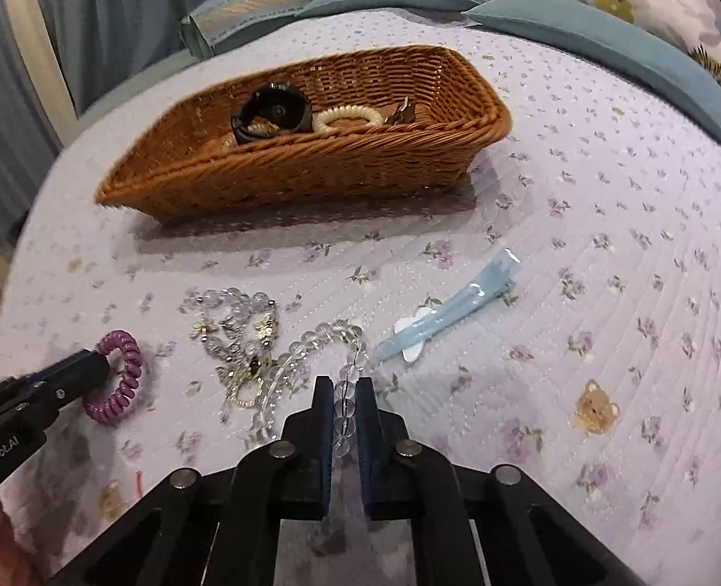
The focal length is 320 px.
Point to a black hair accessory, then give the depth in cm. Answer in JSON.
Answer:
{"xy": [272, 110], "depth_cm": 22.3}

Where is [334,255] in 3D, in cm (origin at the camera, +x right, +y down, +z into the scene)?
(-1.4, -2.1, 17.8)

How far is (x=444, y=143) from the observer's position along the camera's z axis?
0.134 metres

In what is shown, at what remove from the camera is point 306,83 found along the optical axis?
0.260m

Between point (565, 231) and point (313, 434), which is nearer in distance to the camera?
point (313, 434)

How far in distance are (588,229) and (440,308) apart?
11.4 centimetres

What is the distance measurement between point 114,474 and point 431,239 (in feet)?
0.702

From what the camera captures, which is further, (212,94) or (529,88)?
(529,88)

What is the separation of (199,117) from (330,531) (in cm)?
36.7

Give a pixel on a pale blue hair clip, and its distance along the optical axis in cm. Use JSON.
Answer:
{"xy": [441, 312], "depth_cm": 14.5}

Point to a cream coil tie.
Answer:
(346,112)

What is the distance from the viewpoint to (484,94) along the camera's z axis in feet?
0.505

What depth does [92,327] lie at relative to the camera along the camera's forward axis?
16.7 cm

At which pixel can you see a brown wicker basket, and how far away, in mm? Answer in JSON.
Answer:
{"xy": [324, 176], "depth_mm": 173}

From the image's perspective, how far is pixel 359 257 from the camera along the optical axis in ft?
0.572

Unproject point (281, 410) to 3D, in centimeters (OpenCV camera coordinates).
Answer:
(-3.3, 4.9, 12.7)

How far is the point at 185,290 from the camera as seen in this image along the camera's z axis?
6.93 inches

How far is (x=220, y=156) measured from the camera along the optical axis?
152mm

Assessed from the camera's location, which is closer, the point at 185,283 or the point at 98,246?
the point at 185,283

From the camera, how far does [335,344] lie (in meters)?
0.145

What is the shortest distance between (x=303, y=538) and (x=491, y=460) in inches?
2.97
